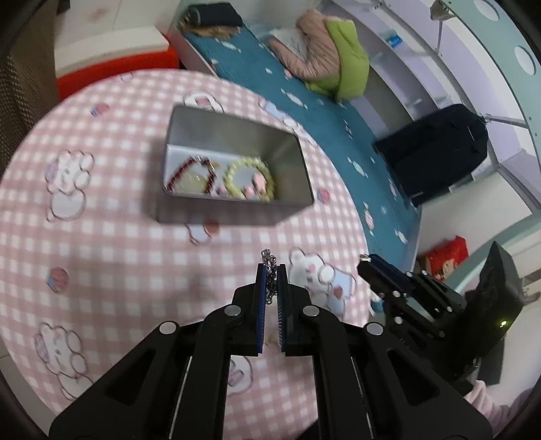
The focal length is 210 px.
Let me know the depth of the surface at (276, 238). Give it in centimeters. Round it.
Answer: 25
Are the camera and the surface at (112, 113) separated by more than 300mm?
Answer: no
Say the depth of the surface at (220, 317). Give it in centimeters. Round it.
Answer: 7
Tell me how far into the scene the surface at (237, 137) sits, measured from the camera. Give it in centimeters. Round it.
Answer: 22
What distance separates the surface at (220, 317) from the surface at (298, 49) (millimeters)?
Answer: 1425
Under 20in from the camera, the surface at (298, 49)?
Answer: no
